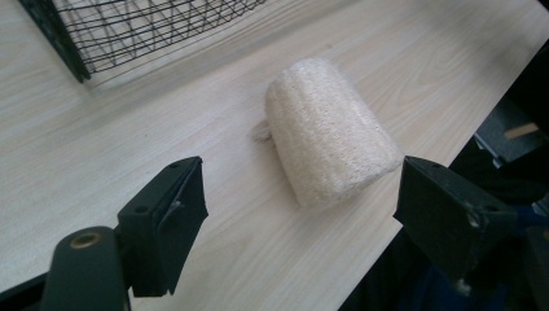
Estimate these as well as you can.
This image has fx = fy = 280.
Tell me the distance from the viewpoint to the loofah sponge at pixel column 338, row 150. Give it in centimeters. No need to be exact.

14 cm

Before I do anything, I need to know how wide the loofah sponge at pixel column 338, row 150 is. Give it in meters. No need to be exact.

0.06 m

